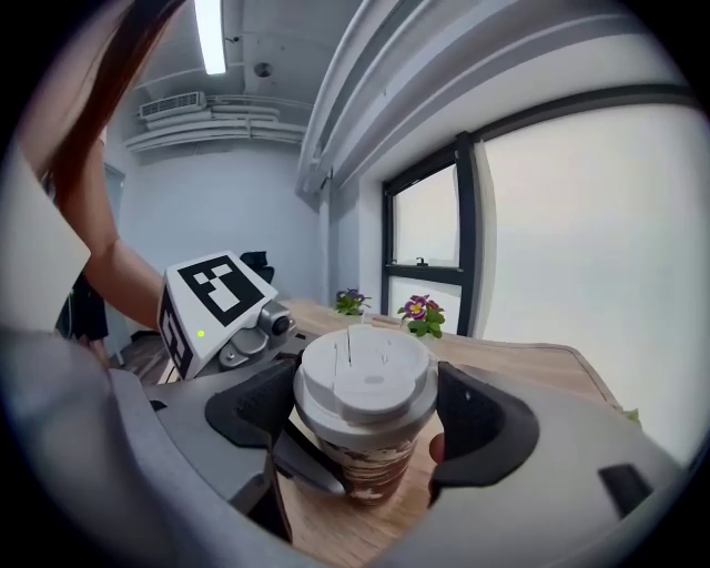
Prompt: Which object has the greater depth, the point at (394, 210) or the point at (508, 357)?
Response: It's the point at (394, 210).

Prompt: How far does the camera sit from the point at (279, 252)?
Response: Approximately 7.2 feet.

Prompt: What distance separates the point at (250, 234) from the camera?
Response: About 6.5 feet from the camera.

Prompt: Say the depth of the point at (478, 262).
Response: The camera is 2.7 feet from the point at (478, 262).

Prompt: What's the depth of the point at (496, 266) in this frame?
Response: It's roughly 2.6 feet from the lens.

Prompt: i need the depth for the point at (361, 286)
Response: Its depth is about 5.2 feet.

